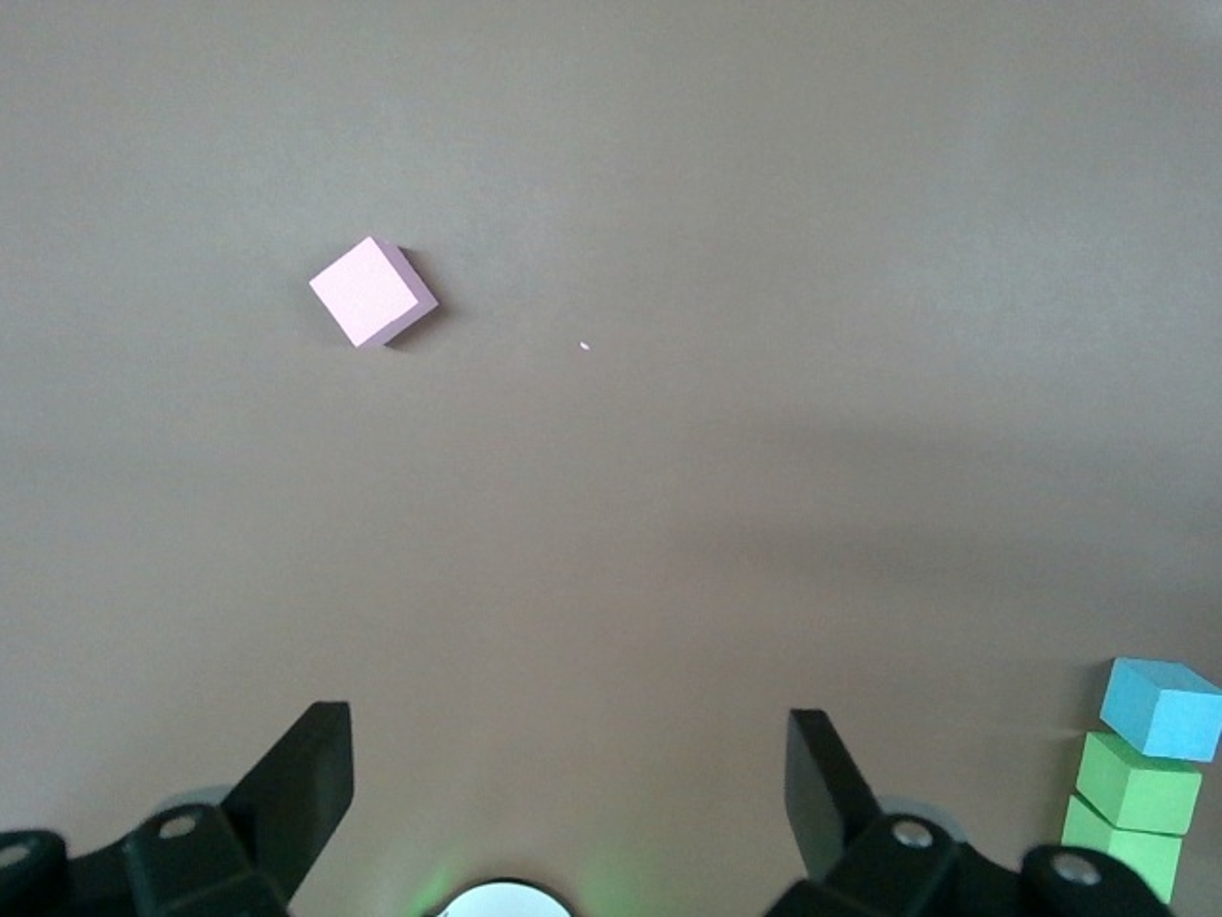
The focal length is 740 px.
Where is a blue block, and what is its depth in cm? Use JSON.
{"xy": [1159, 705], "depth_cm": 61.8}
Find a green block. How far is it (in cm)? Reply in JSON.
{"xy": [1142, 793], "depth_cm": 63.6}
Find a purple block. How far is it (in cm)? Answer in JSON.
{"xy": [371, 291], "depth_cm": 55.5}
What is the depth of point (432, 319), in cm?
62.1
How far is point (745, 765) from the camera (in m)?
0.70
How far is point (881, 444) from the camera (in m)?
0.63
